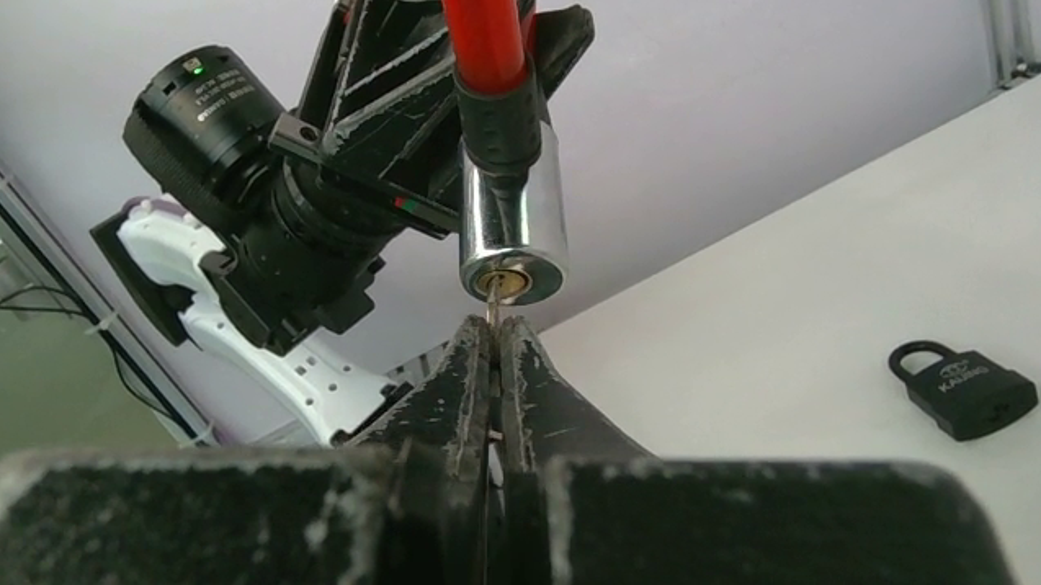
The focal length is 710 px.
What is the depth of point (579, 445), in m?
0.082
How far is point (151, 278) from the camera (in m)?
0.516
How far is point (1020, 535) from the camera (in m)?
0.376
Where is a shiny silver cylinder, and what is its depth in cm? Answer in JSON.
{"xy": [515, 252], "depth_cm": 14.5}
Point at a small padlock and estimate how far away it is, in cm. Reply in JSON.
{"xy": [968, 391], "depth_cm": 43.3}
